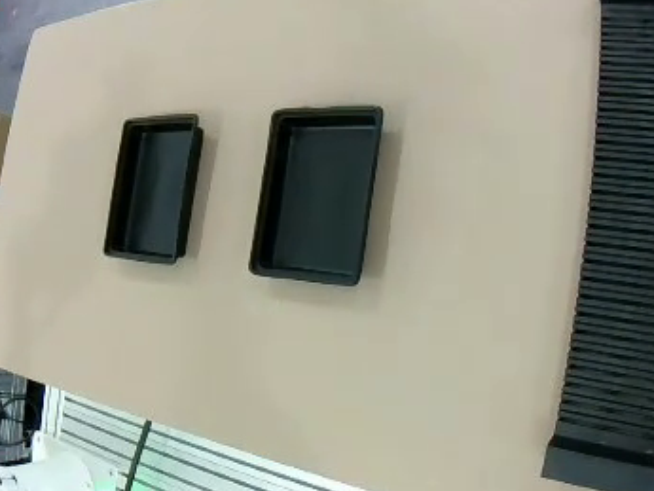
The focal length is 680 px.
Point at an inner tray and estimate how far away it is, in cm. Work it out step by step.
Location: (317, 186)
Opposite edges: (304, 279), (329, 109)
Size in the image = sqrt((329 - 304)^2 + (279 - 109)^2) = 172 px
Real size: about 19.0 cm
Depth = focal length * real size / size in the image = 680 * 19.0 / 172 = 75.1 cm
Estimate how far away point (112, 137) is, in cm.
92.9
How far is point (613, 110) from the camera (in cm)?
55.4
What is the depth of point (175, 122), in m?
0.826
